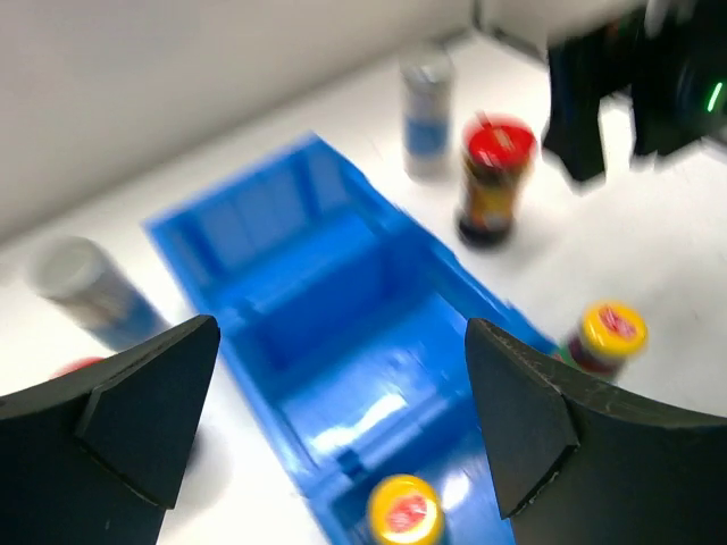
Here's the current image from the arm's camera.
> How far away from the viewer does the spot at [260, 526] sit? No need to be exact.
0.38m
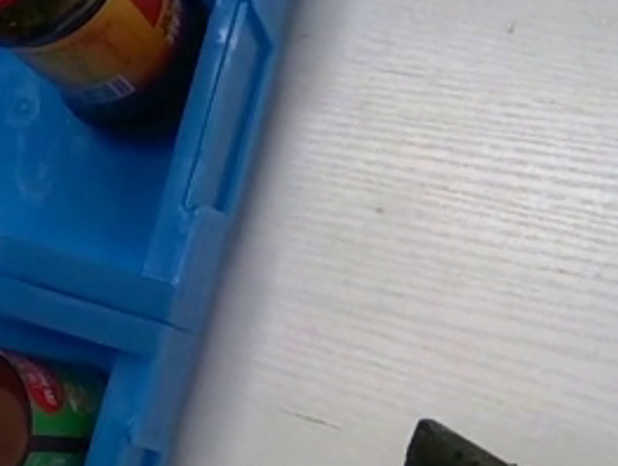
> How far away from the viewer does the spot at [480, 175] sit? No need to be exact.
0.35m
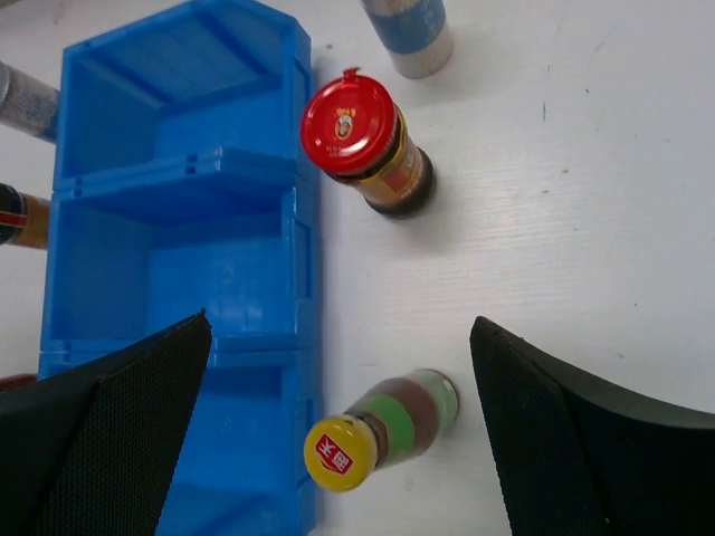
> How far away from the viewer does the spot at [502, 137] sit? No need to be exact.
0.37m
